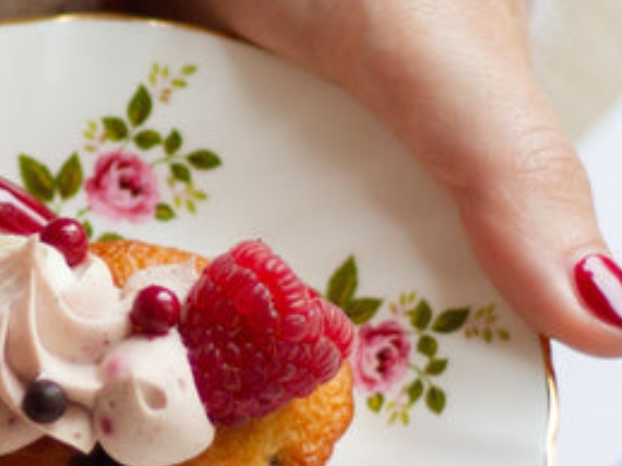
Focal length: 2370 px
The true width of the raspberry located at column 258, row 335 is one inch.
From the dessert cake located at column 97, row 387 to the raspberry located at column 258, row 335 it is one inch.
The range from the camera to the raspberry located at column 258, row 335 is fourteen inches.
